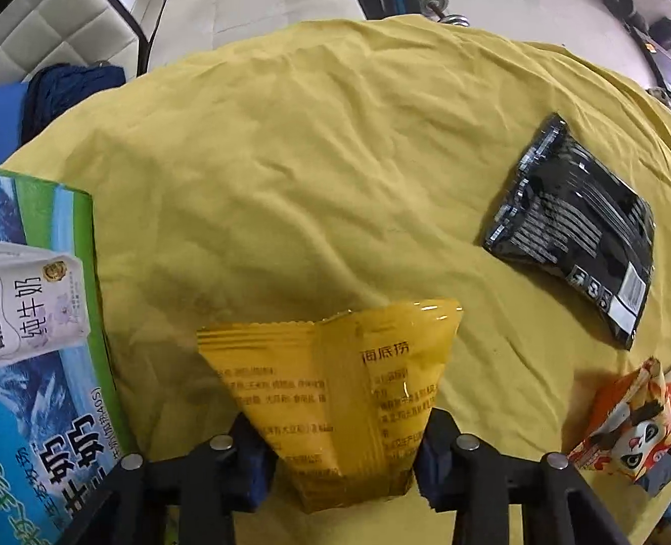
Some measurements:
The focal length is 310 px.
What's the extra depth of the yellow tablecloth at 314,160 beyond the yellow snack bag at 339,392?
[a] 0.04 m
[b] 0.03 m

b

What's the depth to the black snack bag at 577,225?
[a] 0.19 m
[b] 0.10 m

b

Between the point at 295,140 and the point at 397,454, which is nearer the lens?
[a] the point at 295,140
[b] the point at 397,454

b

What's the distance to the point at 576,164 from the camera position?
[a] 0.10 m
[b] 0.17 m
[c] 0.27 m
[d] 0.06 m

a

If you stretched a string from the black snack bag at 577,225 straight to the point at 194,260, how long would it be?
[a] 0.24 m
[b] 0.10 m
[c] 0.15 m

c

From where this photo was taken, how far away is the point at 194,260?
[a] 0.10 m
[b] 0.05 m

a

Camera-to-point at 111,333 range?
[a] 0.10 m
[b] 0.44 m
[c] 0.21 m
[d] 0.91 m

a

